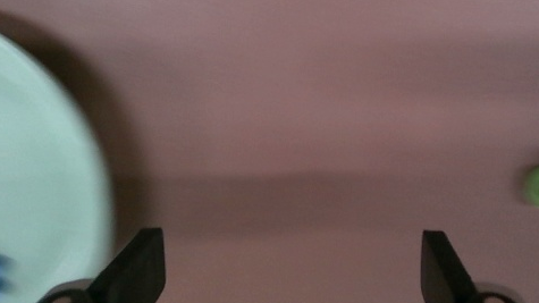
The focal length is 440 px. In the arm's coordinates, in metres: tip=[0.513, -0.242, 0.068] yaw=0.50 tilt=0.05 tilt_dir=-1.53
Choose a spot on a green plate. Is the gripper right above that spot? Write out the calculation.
Green plate: at (33, 205)
Where the gripper would land: (304, 185)
Gap right in the picture ≈ -0.148 m
Gap up in the picture ≈ -0.008 m
Picture right, in the arm's axes = (cos(yaw), sin(yaw)) = (cos(0.50), sin(0.50)) = (0.878, 0.479)
Picture up, in the arm's axes = (-sin(yaw), cos(yaw)) = (-0.479, 0.878)
Move = gap right × picture right + gap up × picture up = -0.148 × (0.878, 0.479) + (-0.008) × (-0.479, 0.878) = (-0.126, -0.078) m
Target = tip + move = (0.513, -0.242) + (-0.126, -0.078) = (0.387, -0.320) m
Length of the move = √((-0.126)² + (-0.078)²) = 0.148 m
Lined up (within 0.02 m)? 0.148 ≥ 0.02, so no
